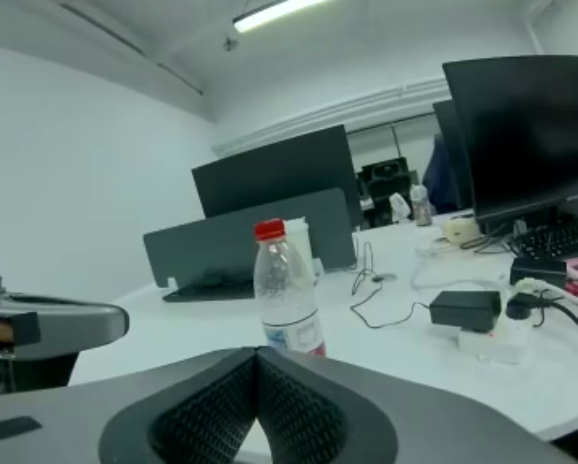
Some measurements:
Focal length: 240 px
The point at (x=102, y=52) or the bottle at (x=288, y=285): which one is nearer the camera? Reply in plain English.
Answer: Of the point at (x=102, y=52) and the bottle at (x=288, y=285), the camera is closer to the bottle at (x=288, y=285).
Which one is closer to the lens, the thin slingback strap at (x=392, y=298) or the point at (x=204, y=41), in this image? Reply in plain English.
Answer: I'd need a view that shows the thin slingback strap, and this one doesn't.
